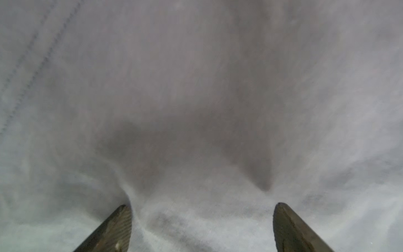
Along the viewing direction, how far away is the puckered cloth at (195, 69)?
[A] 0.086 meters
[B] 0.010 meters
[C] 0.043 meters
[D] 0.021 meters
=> [A]
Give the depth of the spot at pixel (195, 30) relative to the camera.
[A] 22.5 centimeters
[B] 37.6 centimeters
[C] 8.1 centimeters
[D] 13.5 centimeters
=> [C]
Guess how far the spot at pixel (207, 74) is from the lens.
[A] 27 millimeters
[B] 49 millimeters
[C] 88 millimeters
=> [C]
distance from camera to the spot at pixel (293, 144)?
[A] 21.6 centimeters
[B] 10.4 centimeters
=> [B]
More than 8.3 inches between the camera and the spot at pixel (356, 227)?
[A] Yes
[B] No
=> [B]
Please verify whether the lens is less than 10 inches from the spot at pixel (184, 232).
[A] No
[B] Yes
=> [B]
